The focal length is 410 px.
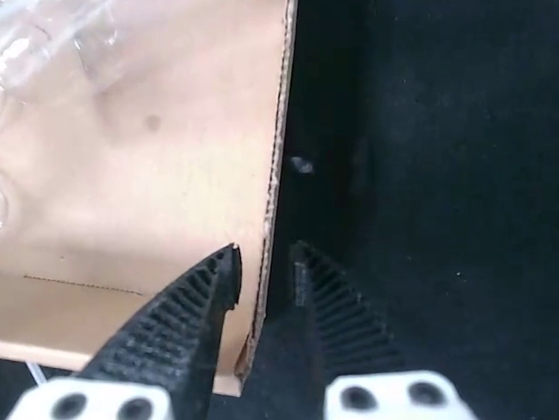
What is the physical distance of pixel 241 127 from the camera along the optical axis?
159mm

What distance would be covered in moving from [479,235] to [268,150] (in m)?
0.08

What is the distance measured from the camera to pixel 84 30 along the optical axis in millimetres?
159

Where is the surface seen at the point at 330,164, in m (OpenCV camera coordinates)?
(0.019, -0.017, 0.154)

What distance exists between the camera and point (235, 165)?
161mm

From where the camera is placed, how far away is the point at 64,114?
0.538 ft

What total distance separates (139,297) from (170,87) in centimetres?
8.4

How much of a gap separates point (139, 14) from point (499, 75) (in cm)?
13.4

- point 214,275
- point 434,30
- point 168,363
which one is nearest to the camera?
point 168,363

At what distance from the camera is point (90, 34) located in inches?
6.26

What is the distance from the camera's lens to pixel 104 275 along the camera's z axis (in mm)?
169

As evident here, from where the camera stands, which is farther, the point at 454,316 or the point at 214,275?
the point at 454,316

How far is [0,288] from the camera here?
6.36 inches

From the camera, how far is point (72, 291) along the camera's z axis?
0.539 feet

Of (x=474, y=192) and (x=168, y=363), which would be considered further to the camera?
(x=474, y=192)

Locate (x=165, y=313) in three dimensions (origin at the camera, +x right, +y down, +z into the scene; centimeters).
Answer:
(-2.8, 2.5, 10.1)

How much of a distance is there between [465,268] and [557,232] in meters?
0.03

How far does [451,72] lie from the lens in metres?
0.15

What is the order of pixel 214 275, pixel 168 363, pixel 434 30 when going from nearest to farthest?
1. pixel 168 363
2. pixel 214 275
3. pixel 434 30

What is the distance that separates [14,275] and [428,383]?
168 mm

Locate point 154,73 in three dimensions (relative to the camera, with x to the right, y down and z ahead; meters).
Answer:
(-0.049, -0.053, 0.159)

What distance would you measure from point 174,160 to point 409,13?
102 mm

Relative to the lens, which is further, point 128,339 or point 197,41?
point 197,41
